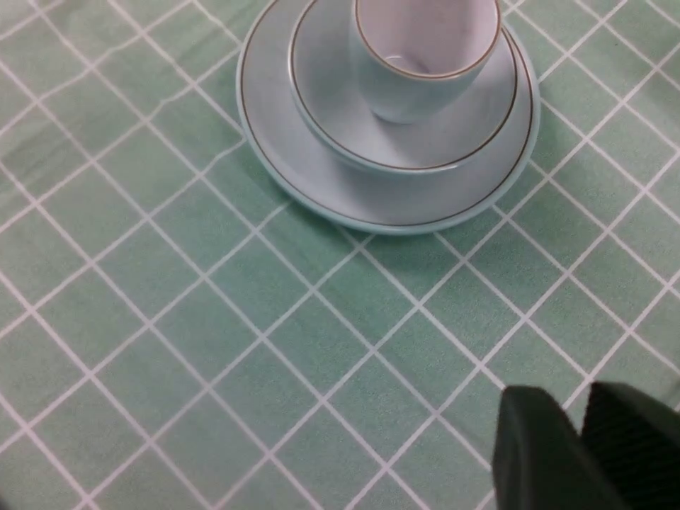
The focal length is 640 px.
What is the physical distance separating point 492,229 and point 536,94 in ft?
0.301

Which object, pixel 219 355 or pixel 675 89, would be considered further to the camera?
pixel 675 89

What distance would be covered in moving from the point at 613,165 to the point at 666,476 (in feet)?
1.167

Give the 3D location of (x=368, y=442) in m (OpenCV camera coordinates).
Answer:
(0.015, 0.101, 0.345)

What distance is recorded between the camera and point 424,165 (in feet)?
1.203

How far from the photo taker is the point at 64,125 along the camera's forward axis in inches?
14.58

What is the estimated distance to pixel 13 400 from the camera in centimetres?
32.3

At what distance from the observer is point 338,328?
0.360 metres

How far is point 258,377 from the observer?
13.59 inches

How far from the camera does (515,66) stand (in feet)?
1.270

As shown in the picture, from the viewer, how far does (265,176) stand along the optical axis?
38.0 centimetres

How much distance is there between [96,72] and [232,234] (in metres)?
0.130

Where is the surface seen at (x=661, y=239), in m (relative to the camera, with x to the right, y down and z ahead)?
(0.201, -0.009, 0.409)

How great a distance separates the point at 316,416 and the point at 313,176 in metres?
0.136

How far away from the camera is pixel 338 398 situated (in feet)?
1.145

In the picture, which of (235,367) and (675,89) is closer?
(235,367)

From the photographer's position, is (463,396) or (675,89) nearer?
(463,396)

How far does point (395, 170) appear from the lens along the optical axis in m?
0.356

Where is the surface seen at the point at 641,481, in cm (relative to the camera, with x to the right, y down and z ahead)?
(4.9, 3.7, 10.5)

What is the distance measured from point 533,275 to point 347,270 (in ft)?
0.369

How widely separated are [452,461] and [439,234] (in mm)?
130
